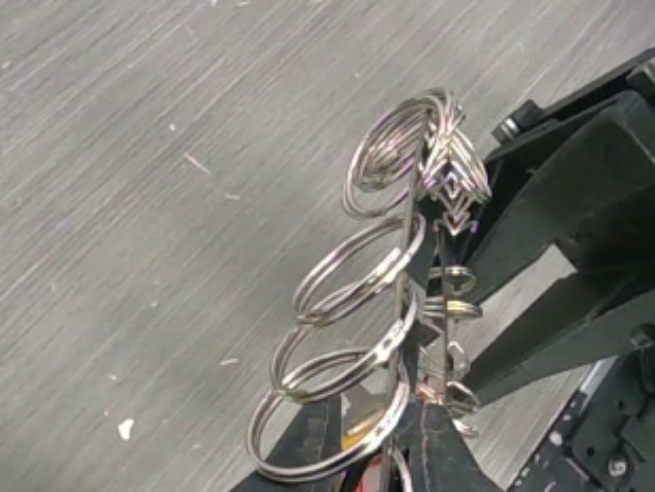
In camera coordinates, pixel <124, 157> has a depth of 47.0cm.
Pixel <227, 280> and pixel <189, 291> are 2.2cm apart.
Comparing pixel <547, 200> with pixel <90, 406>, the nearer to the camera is pixel <547, 200>.
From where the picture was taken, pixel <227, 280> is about 47.0cm away.
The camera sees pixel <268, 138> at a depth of 50.3cm.
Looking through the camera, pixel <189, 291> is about 46.0cm away.
